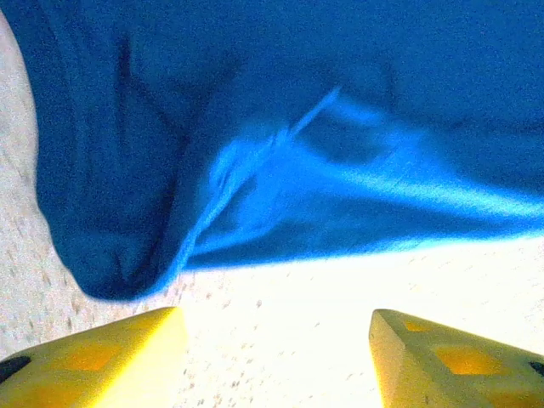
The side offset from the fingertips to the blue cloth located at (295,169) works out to 1 cm to the right.
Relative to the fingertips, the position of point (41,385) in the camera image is lower.
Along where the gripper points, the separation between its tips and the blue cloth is 11 cm.
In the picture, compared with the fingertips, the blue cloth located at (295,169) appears higher.
